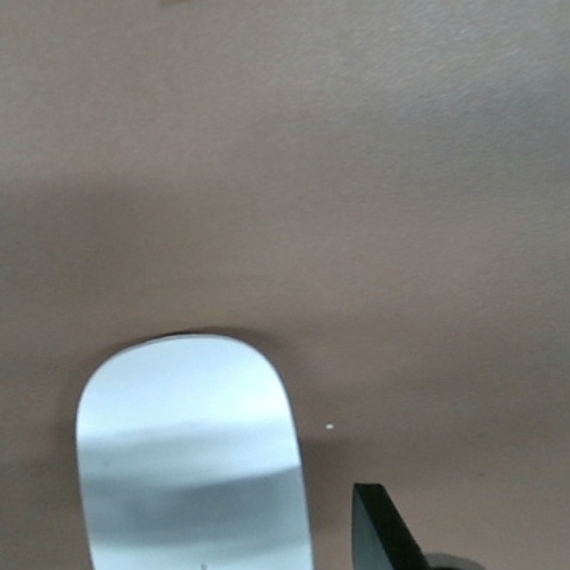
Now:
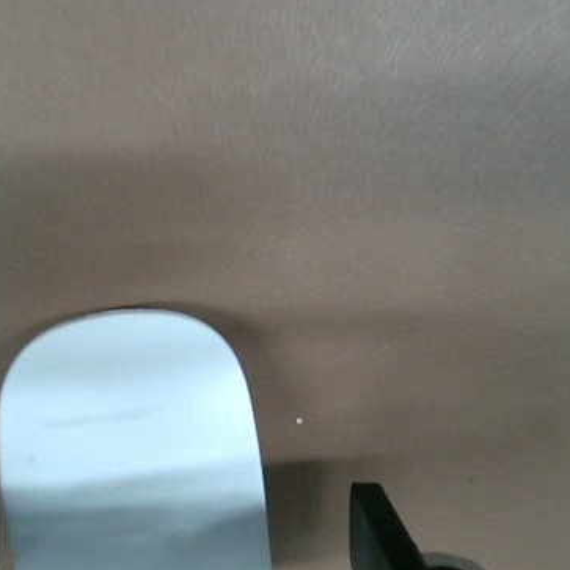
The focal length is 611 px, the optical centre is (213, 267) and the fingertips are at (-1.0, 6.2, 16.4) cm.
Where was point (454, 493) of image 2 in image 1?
[465, 487]
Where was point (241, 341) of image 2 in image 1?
[279, 359]
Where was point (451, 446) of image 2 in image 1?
[461, 445]
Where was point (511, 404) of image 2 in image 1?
[513, 406]
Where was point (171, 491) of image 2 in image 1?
[222, 490]
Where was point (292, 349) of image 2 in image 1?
[322, 362]
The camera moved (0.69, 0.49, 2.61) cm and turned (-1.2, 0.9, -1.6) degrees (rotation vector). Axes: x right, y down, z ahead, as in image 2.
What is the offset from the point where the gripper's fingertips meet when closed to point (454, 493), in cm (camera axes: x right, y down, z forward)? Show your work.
Match in image 1: (465, 487)
Lens distortion: small
With the camera's turn undone = (465, 487) rotated by (1.2, -0.9, 1.6) degrees = (446, 478)
Shift in y = 478 - 493 = -15 px
Pixels from centre = 478 - 267 = 211 px
Depth = (focal length × move down - pixels from centre × move ahead) / shift = (611 × 0.49 - 211 × 2.61) / (-15) = (299.39 - 550.71) / (-15) = -251.32 / (-15) = 16.8 cm
Right of the camera = (x - centre x) × depth / focal length = (454 - 213) × 16.8 / 611 = 6.6 cm
Down from the camera = (y - centre y) × depth / focal length = (493 - 267) × 16.8 / 611 = 6.2 cm
Offset = (right, down, depth) - fingertips = (6.6, 6.2, 16.8) - (-1.0, 6.2, 16.4) = (7.6, 0.0, 0.4) cm
Between the fingers? no
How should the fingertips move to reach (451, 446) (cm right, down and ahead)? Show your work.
Match in image 1: (461, 445)
Lens distortion: small, but the shift is too small to rely on once the turn is undone
Depth by eye ≈ 15.9 cm
Right of the camera = (x - centre x) × depth / focal length = (451 - 213) × 15.9 / 611 = 6.2 cm
Down from the camera = (y - centre y) × depth / focal length = (446 - 267) × 15.9 / 611 = 4.7 cm
Offset = (right, down, depth) - fingertips = (6.2, 4.7, 15.9) - (-1.0, 6.2, 16.4) = (7.2, -1.5, -0.5) cm
Between the fingers? no
